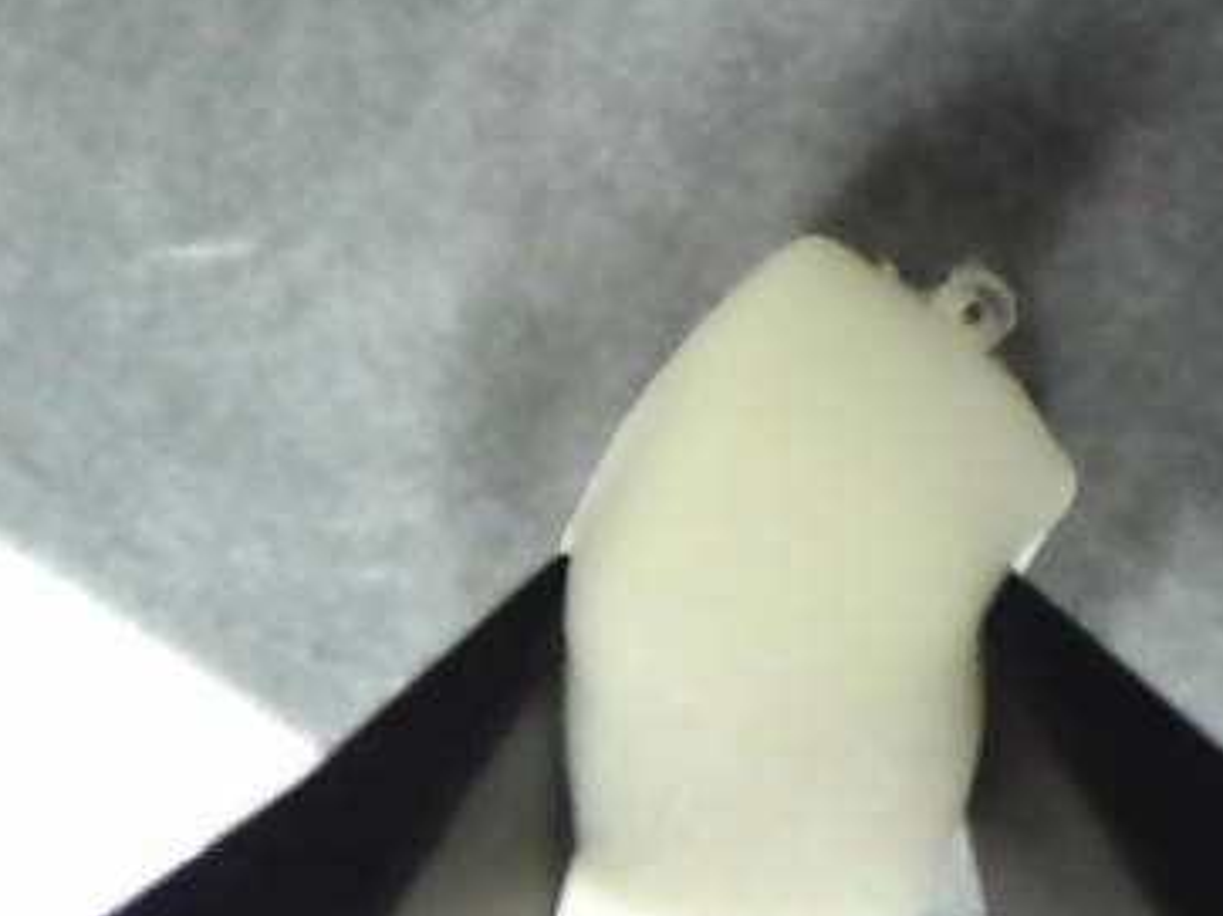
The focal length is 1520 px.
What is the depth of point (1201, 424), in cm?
13.0
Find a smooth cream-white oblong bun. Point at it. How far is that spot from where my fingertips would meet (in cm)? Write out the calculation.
Where the fingertips would meet: pixel (775, 604), depth ≈ 12.3 cm
Smooth cream-white oblong bun: pixel (815, 498), depth ≈ 10.2 cm
Ahead = object depth - fingertip depth = 10.2 - 12.3 = -2.1 cm
Right of the fingertips ≈ 0.3 cm
Down from the fingertips ≈ -1.2 cm
Straight-line distance = √(ahead² + right² + down²) = √((-2.1)² + 0.3² + (-1.2)²) = 2.4 cm
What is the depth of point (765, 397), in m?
0.10
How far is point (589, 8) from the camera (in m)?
0.13
